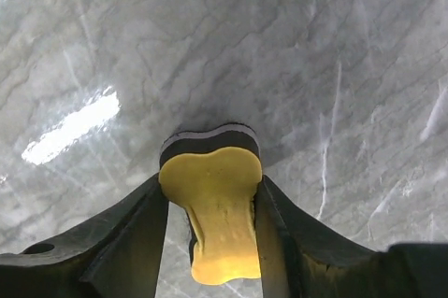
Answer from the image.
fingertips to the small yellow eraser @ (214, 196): 1.4 centimetres.
